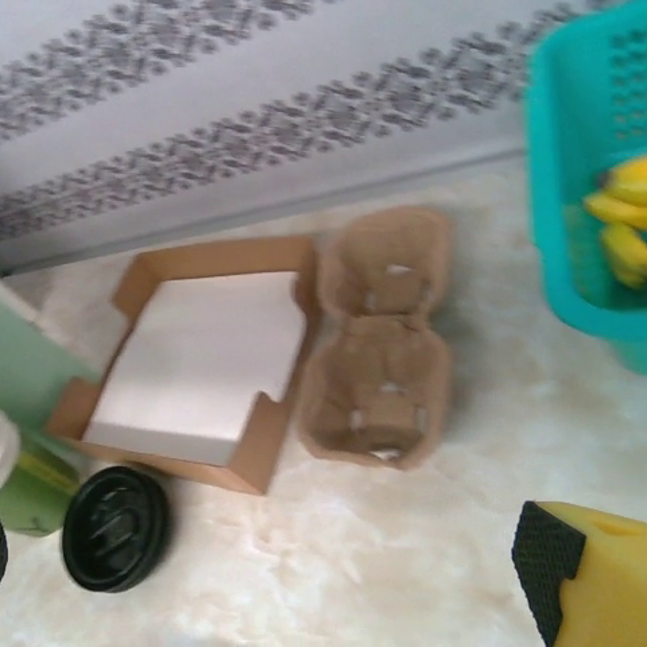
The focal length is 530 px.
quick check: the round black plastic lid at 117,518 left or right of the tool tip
Left, no doubt.
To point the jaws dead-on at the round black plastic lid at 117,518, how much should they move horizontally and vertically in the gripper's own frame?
It's 10.9 cm left and 24.1 cm down in the gripper's frame.
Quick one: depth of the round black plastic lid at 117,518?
Maybe 41.4 cm.
